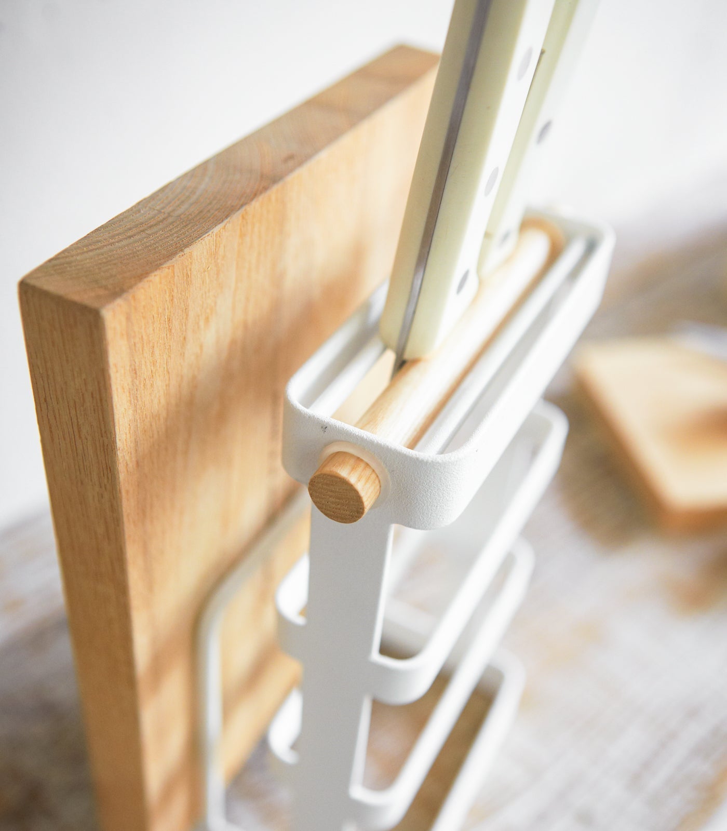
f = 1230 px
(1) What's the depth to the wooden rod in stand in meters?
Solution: About 0.320 m
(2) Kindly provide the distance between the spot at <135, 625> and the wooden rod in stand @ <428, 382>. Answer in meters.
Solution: About 0.107 m
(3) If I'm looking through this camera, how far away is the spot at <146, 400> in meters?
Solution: About 0.304 m
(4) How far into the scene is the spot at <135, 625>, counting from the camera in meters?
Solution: About 0.342 m
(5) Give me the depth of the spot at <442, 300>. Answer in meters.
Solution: About 0.314 m
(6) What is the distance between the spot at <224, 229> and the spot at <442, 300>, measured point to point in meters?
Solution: About 0.058 m
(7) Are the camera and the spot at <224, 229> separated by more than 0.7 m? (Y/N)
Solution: N
